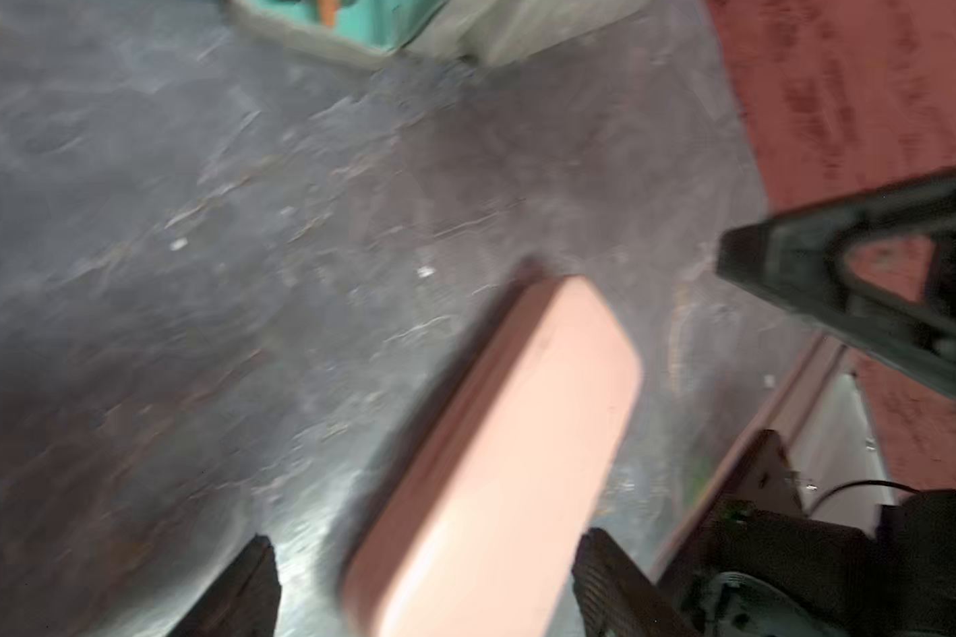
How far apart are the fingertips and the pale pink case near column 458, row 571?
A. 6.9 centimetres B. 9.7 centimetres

A. 6.9 centimetres

